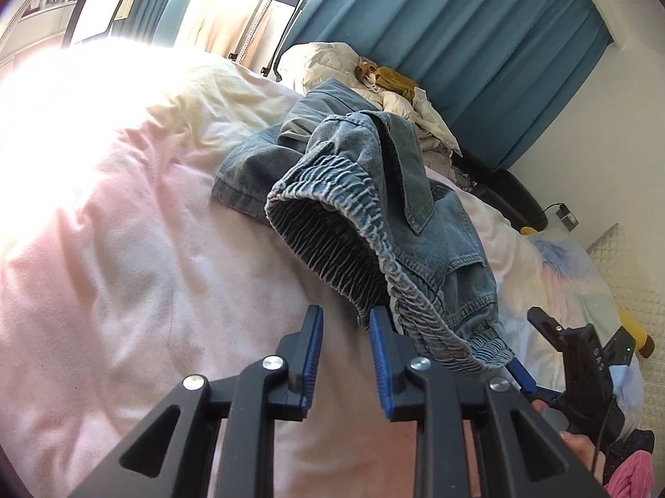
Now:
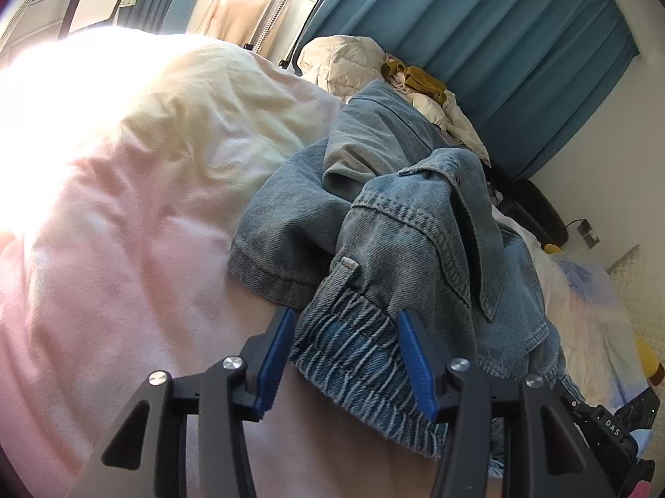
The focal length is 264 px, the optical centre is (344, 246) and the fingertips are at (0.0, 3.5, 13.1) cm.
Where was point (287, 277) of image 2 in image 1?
[248, 193]
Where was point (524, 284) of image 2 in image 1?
[453, 223]
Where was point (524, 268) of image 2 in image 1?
[454, 213]
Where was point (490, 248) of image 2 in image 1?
[414, 183]
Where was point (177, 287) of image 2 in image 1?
[178, 199]
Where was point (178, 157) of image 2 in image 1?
[182, 131]
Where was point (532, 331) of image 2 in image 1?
[459, 255]
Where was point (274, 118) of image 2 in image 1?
[248, 109]
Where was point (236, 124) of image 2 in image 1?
[220, 113]
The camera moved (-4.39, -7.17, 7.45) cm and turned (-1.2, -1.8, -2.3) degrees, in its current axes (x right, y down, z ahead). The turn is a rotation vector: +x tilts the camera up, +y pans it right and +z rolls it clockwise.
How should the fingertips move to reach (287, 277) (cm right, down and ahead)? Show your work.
Same point in image 1: (248, 193)
Lens distortion: small
With the camera's turn undone = (248, 193) rotated by (1.2, 1.8, 2.3) degrees = (259, 184)
Parallax in y = 184 - 277 = -93 px
Pixels from centre = 184 - 246 = -62 px
Depth = (focal length * move down - pixels from centre * move ahead) / parallax = (264 * (-7.17) - (-62) * 7.45) / (-93) = (-1892.88 - (-461.9)) / (-93) = -1430.98 / (-93) = 15.4 cm
Right of the camera = (x - centre x) * depth / focal length = (287 - 344) * 15.4 / 264 = -3.3 cm
Down from the camera = (y - centre y) * depth / focal length = (277 - 246) * 15.4 / 264 = 1.8 cm
Offset = (right, down, depth) - fingertips = (-3.3, 1.8, 15.4) - (0.0, 3.5, 13.1) = (-3.3, -1.7, 2.3) cm
Between the fingers? no
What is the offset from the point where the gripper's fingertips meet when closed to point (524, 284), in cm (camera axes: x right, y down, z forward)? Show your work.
Same point in image 1: (453, 223)
Lens distortion: too large to triangulate
Estimated depth ~ 21.7 cm
Right of the camera ~ 17.9 cm
Down from the camera ~ 3.8 cm
Offset = (right, down, depth) - fingertips = (17.9, 3.8, 21.7) - (0.0, 3.5, 13.1) = (17.9, 0.3, 8.6) cm
Between the fingers? no
